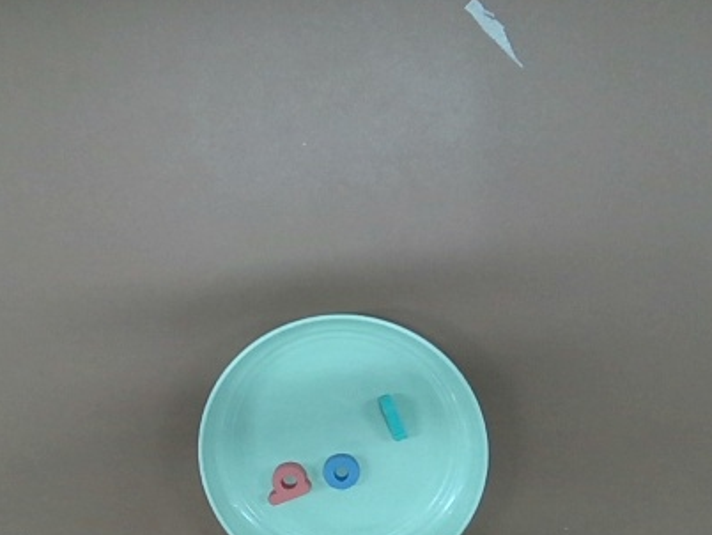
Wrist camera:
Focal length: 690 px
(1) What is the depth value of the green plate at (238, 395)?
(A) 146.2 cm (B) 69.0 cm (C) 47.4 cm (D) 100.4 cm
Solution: C
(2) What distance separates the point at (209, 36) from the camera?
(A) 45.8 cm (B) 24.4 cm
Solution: A
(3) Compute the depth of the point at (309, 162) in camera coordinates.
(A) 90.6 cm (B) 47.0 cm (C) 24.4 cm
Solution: B
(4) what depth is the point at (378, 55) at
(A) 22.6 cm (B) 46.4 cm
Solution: B
